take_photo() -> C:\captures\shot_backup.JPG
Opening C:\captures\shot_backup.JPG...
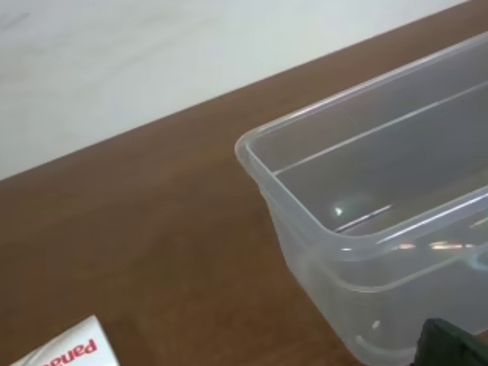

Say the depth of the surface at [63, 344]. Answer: 0.298 metres
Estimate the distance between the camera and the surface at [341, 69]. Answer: 0.613 metres
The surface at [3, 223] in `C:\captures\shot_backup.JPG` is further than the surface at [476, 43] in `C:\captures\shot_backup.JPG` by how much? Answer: 0.170 metres
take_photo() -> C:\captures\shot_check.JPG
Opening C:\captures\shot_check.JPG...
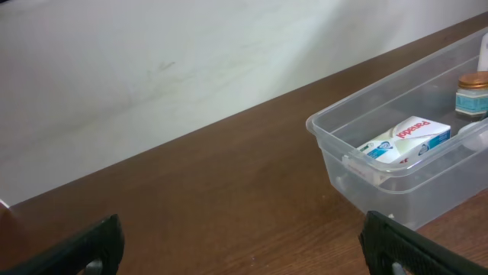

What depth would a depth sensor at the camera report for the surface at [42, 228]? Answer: 0.481 metres
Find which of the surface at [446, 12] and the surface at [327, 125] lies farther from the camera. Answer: the surface at [446, 12]
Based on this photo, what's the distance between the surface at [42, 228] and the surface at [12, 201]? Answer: 0.230 metres
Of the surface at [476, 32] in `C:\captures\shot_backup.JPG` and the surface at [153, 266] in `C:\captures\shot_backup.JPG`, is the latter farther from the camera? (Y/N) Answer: N
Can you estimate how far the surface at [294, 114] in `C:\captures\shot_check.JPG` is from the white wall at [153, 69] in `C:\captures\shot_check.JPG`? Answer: 0.327 metres
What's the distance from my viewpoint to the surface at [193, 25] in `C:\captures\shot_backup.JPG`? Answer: 0.585 metres
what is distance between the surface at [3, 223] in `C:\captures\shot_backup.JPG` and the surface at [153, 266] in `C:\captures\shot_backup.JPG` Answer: 0.215 metres
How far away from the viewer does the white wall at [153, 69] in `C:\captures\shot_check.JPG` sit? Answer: 0.548 metres
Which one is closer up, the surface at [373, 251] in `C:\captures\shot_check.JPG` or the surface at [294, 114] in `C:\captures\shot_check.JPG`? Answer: the surface at [373, 251] in `C:\captures\shot_check.JPG`
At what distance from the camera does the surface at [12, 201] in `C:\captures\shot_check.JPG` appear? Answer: 0.614 metres
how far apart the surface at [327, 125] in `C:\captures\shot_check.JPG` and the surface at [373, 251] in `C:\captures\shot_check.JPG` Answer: 0.232 metres
